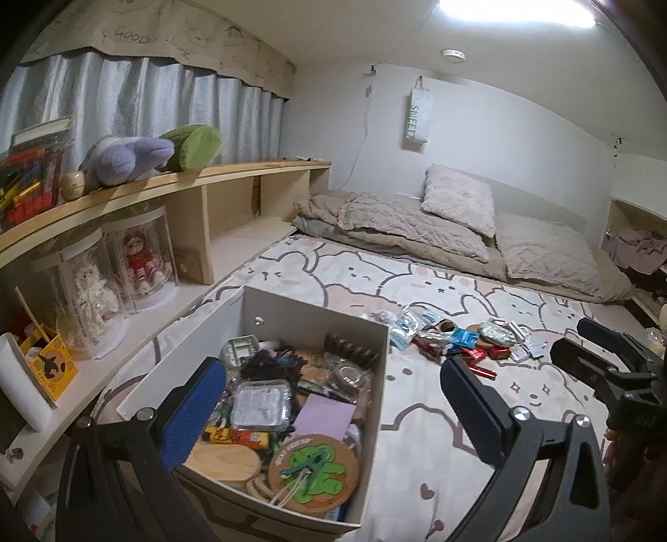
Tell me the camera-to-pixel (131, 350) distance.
About 358 millimetres
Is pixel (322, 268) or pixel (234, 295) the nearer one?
Pixel (234, 295)
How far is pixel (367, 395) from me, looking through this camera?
About 319 millimetres
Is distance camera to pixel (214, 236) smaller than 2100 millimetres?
Yes
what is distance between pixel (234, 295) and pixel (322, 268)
About 444 millimetres
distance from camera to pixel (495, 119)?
About 964 millimetres
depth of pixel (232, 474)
About 199 millimetres
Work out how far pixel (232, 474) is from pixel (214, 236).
About 881 millimetres
